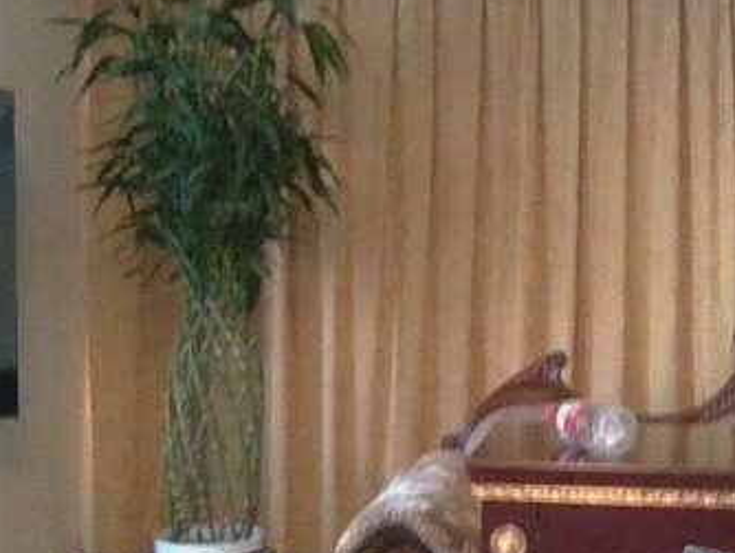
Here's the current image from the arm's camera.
Prompt: Which has the lower depth value, the point at (313, 386) or the point at (643, 472)?
Response: the point at (643, 472)

Prompt: distance camera the point at (251, 280)
Response: approximately 2.80 meters

Prompt: Estimate the camera's range to the point at (240, 146).
Response: approximately 2.57 meters

